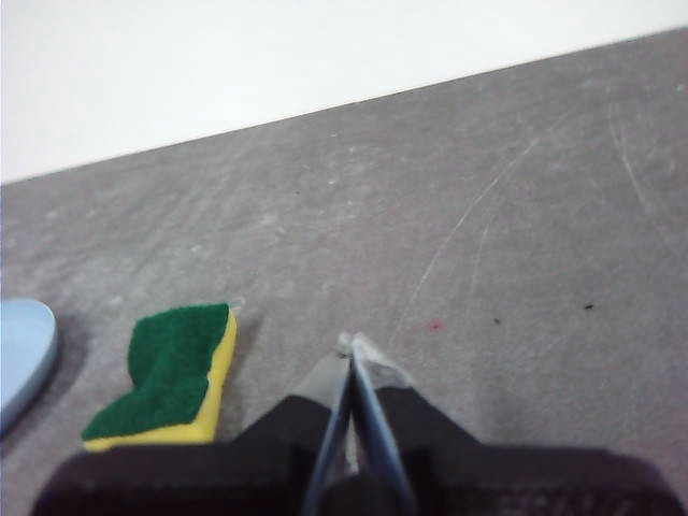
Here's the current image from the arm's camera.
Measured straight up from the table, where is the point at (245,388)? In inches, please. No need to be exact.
0 inches
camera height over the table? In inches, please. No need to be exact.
8 inches
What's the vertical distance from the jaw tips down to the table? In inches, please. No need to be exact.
5 inches
